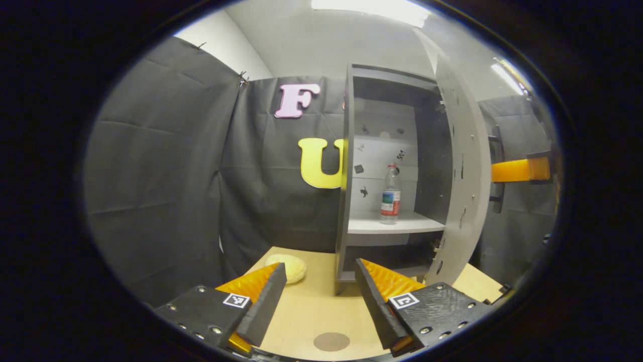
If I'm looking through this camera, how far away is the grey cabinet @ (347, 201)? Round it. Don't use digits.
forty-three centimetres

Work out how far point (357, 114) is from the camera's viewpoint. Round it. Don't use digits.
sixty-nine centimetres

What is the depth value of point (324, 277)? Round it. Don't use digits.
sixty-one centimetres

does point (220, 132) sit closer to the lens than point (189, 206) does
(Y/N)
N

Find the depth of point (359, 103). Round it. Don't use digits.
sixty-nine centimetres

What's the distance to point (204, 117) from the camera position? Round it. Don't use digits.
sixty-eight centimetres

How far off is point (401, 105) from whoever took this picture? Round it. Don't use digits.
sixty-seven centimetres

